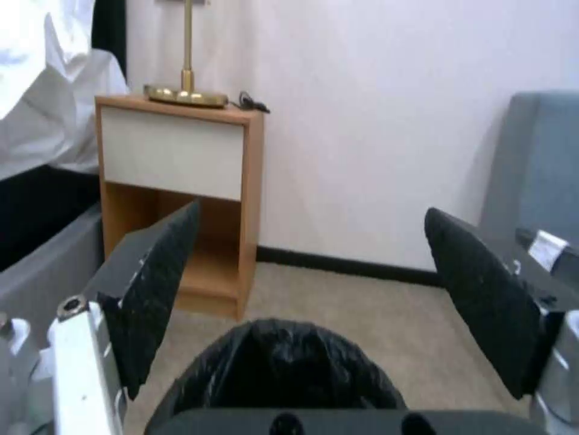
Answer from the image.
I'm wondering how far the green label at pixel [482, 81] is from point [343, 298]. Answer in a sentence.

There isn't a green label in this view.

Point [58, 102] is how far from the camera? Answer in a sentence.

It's 0.585 m away.

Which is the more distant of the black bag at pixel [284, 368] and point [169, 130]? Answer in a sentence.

That would be point [169, 130].

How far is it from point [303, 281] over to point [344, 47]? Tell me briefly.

About 0.621 m, straight-line.

